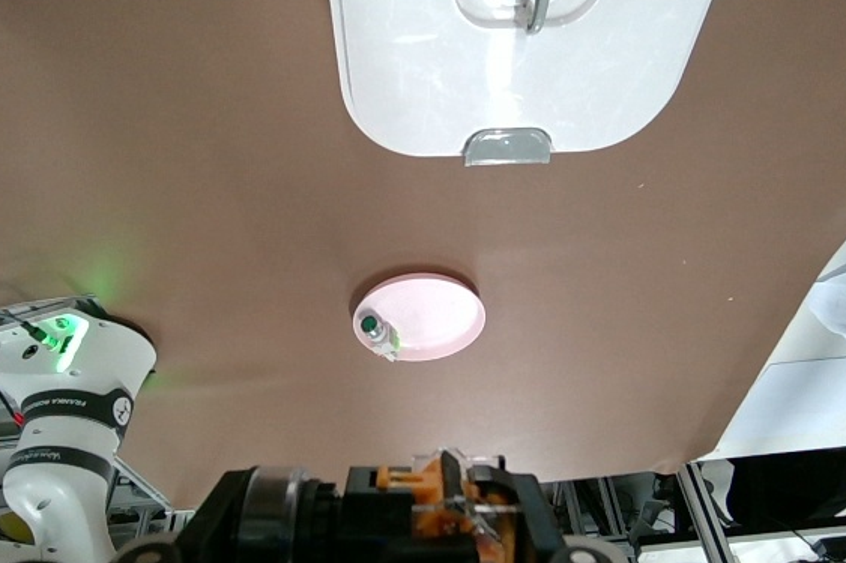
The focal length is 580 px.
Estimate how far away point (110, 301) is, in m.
0.763
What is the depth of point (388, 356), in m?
0.861
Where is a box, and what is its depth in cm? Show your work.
Position in the image: (413, 50)
Edges: (335, 43), (693, 43)
Apparent size = 693 − 335 = 358 px
Real size ≈ 23.4 cm
Depth = focal length × real size ÷ apparent size = 580 × 23.4 ÷ 358 = 37.9 cm
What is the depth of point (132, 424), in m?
1.009
